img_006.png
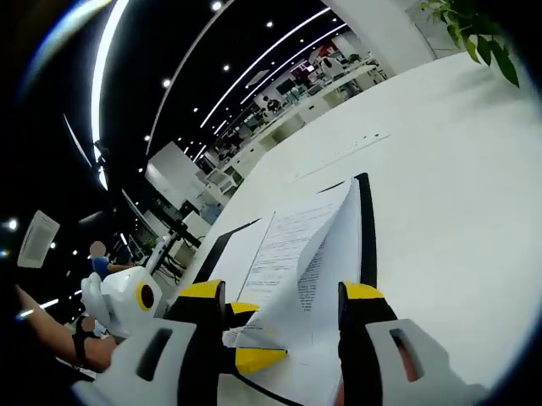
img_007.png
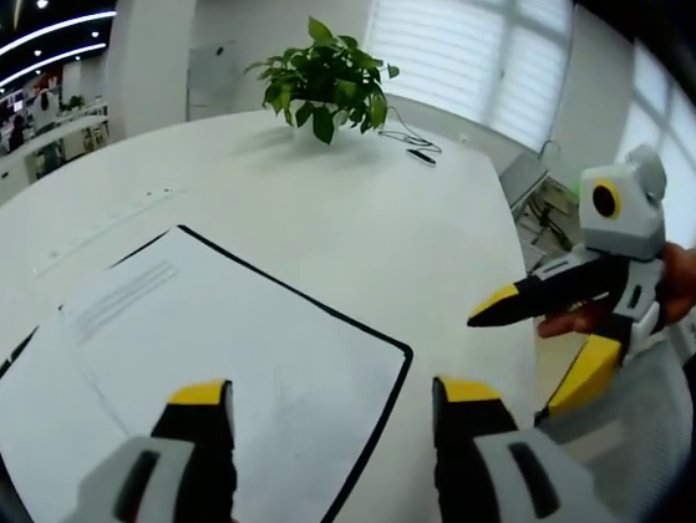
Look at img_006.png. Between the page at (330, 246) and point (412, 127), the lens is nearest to the page at (330, 246).
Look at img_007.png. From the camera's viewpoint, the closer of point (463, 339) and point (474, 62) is point (463, 339).
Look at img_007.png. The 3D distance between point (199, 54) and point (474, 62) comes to 304.7cm.
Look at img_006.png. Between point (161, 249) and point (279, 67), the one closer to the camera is point (161, 249).
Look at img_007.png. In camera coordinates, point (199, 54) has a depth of 205.6cm.
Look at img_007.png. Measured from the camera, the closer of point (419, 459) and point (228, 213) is point (419, 459).
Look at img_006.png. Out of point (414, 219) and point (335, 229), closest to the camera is point (414, 219).
